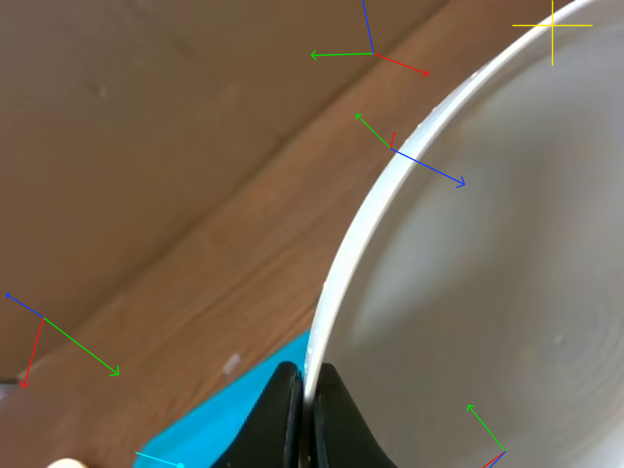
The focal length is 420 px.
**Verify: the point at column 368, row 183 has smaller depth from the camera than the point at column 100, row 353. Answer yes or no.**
Yes.

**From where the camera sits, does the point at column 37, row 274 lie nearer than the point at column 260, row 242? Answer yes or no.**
No.

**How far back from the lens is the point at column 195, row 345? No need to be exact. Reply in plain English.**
Depth: 0.52 m.

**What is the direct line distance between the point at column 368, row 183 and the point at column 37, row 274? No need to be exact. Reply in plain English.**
Roughly 0.52 m in a straight line.

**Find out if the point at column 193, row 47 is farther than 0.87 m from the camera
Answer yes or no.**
No.

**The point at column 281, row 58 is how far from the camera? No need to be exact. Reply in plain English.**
Estimated at 0.51 m.

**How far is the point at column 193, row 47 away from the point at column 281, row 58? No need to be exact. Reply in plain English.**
Estimated: 0.11 m.

